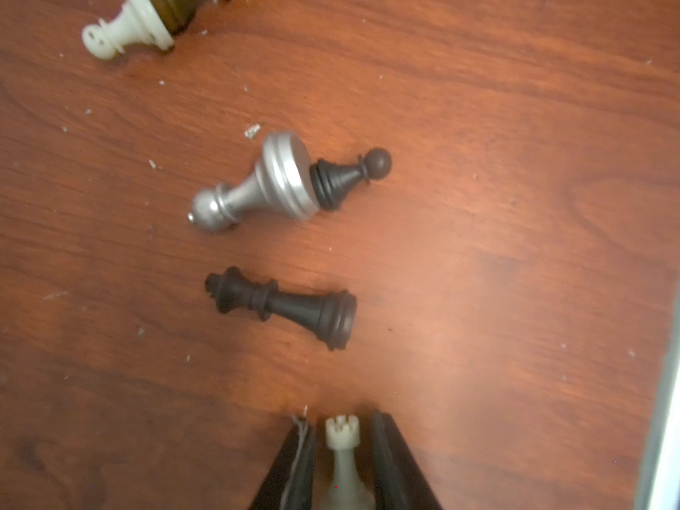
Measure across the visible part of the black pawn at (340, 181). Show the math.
Real size ≈ 2.5 cm
Opposite edges: (313, 187), (388, 172)
Size in the image = sqrt((388 - 313)^2 + (187 - 172)^2) = 76 px
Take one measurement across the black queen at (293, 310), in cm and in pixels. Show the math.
Real size ≈ 5.0 cm
Opposite edges: (207, 292), (353, 323)
Size in the image = sqrt((353 - 207)^2 + (323 - 292)^2) = 149 px
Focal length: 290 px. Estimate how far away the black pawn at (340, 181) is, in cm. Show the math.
Distance from the camera = focal length * real size / size in the image = 290 * 2.5 / 76 = 9.5 cm
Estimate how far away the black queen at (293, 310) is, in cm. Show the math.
Distance from the camera = focal length * real size / size in the image = 290 * 5.0 / 149 = 9.7 cm
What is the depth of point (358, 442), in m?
0.093
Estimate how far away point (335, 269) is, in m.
0.100
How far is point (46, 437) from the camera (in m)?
0.101
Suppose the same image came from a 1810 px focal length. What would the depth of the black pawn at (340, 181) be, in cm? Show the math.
Distance from the camera = focal length * real size / size in the image = 1810 * 2.5 / 76 = 59.5 cm
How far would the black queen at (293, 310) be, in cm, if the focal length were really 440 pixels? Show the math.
Distance from the camera = focal length * real size / size in the image = 440 * 5.0 / 149 = 14.8 cm
